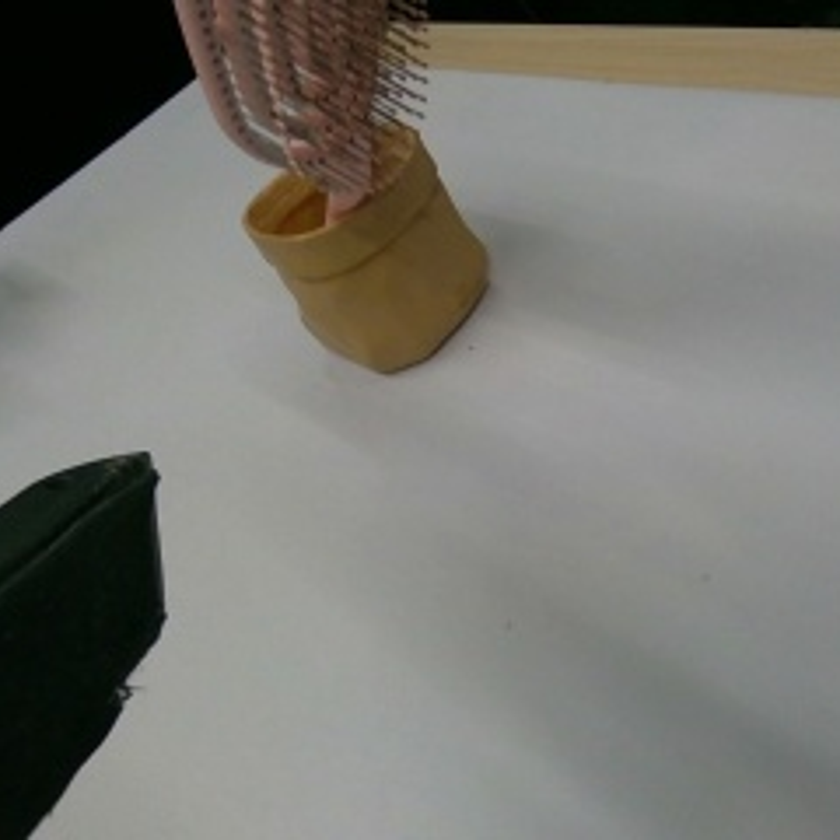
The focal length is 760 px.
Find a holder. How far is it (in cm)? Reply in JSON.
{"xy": [372, 264], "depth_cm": 28.4}
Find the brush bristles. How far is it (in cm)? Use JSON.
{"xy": [316, 78], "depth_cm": 21.2}
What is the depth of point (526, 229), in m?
0.358
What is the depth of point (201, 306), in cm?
41.1
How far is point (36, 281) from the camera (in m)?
0.499
